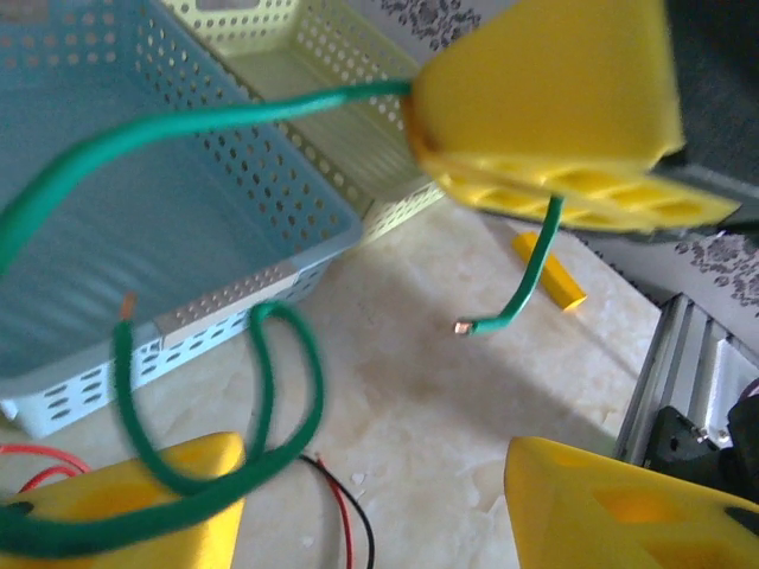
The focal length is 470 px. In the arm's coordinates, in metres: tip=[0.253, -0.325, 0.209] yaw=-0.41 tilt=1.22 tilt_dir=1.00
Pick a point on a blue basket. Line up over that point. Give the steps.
Blue basket: at (243, 282)
Spot straight below the gripper: below the image
Error right in the image ≈ -0.027 m
Error up in the image ≈ 0.122 m
Image right, in the arm's axes = (cos(yaw), sin(yaw)) = (cos(-0.41), sin(-0.41)) = (0.917, -0.399)
Image up, in the arm's axes = (-sin(yaw), cos(yaw)) = (0.399, 0.917)
Move = error right · image right + error up · image up = -0.027 · (0.917, -0.399) + 0.122 · (0.399, 0.917) = (0.024, 0.123) m
New position = tip + move = (0.253, -0.325) + (0.024, 0.123) = (0.277, -0.202) m
Distance to move = √(0.024² + 0.123²) = 0.125 m
Lined up already (within 0.02 m)? 0.125 ≥ 0.02, so no
